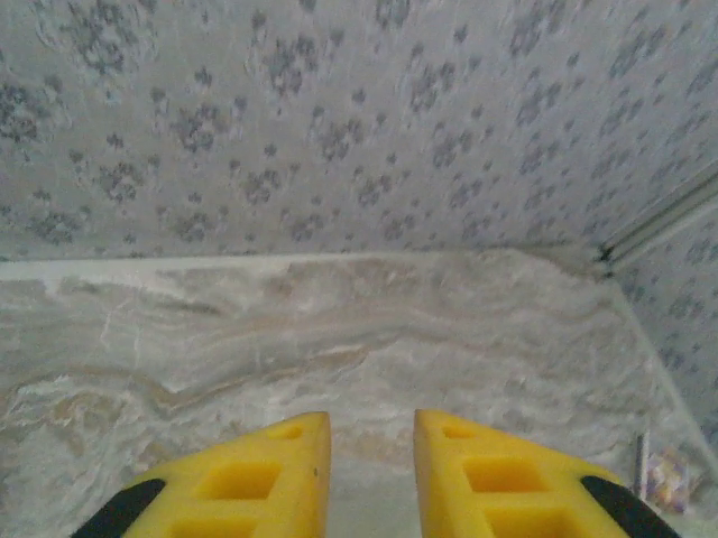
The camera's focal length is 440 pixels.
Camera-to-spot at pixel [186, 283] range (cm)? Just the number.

44.1

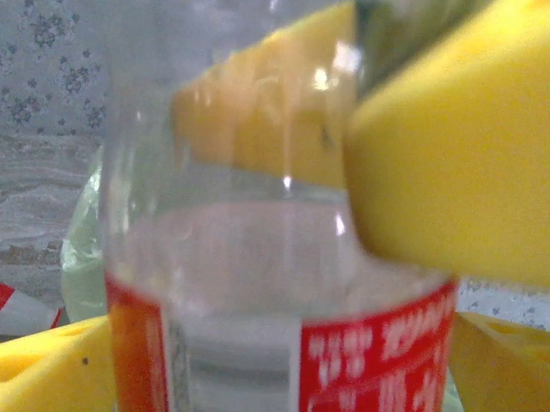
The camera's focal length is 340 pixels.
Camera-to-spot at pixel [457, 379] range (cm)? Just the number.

8.7

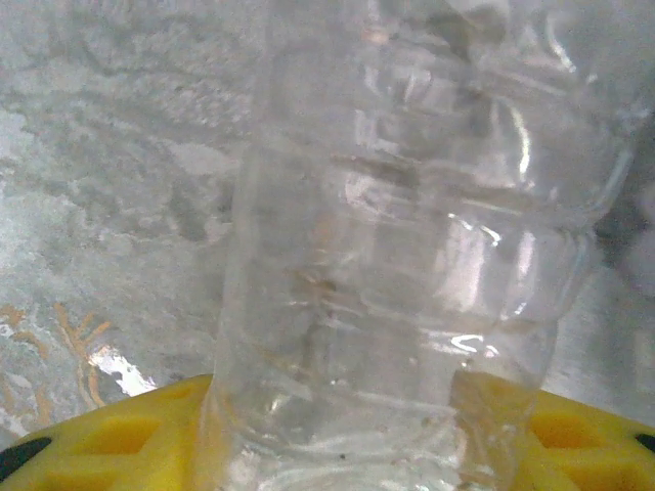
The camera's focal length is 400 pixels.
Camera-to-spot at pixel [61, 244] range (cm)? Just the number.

11.0

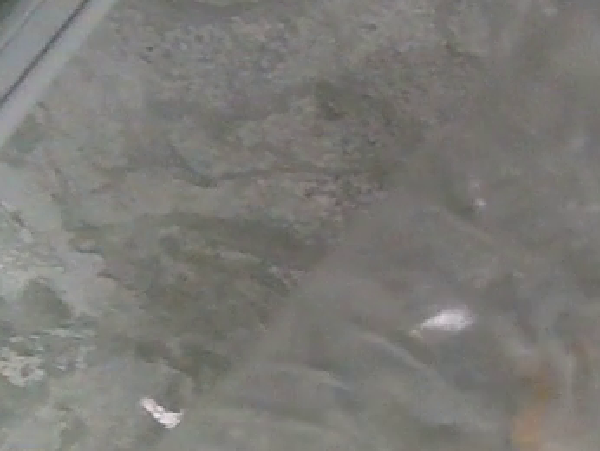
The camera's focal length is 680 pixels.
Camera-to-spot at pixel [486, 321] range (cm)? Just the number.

12.4

